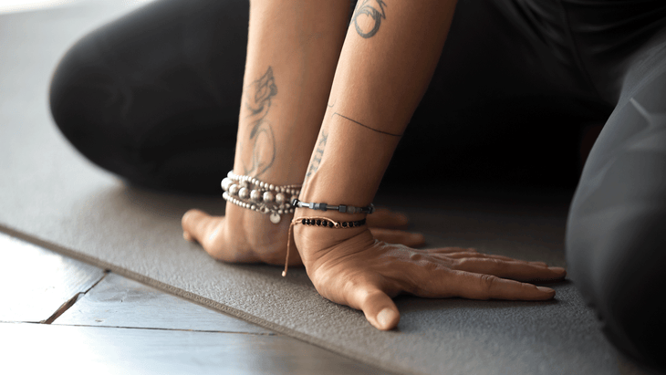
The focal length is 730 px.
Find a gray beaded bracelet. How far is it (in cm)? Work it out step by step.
Location: (334, 207)
Opposite edges: (291, 203), (374, 211)
Size in pixels = sqrt((374 - 291)^2 + (211 - 203)^2) = 83 px
Physical size ≈ 5.7 cm
Distance from the camera = focal length * physical size / size in pixels = 730 * 5.7 / 83 = 50.1 cm
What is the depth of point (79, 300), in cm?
51.4
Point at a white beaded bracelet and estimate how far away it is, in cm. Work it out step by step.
Location: (259, 195)
Opposite edges: (221, 184), (293, 208)
Size in pixels = sqrt((293 - 221)^2 + (208 - 184)^2) = 76 px
Physical size ≈ 5.8 cm
Distance from the camera = focal length * physical size / size in pixels = 730 * 5.8 / 76 = 55.7 cm
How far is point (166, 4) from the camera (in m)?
0.737
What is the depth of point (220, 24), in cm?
71.2
